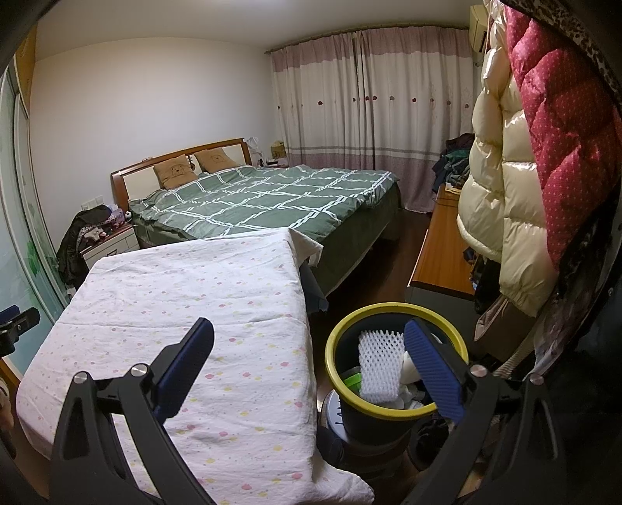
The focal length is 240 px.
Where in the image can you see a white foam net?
(379, 365)

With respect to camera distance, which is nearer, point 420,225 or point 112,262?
point 112,262

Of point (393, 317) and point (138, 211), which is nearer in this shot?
point (393, 317)

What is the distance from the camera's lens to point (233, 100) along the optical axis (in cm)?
274.9

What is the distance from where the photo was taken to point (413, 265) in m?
1.819

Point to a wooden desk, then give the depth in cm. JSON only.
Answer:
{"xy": [443, 249], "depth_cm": 84.3}

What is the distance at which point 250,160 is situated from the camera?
126.54 inches

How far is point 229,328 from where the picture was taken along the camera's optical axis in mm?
337

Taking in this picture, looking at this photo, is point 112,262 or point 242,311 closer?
point 242,311

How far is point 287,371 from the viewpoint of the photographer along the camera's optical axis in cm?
26.7

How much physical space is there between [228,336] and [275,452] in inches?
7.35

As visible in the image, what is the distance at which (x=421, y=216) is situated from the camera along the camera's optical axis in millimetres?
2684

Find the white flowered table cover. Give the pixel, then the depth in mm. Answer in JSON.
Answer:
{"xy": [194, 310], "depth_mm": 375}

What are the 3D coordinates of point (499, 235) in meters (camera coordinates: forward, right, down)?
(0.305, 0.321, -0.032)

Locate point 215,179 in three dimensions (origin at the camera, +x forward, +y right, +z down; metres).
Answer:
(2.365, -1.003, -0.819)

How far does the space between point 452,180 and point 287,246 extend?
1875 millimetres

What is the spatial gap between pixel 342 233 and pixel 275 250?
0.762 meters

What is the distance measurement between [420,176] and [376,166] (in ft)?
1.946

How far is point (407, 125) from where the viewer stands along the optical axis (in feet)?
8.017

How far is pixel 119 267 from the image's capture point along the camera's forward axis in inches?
20.39
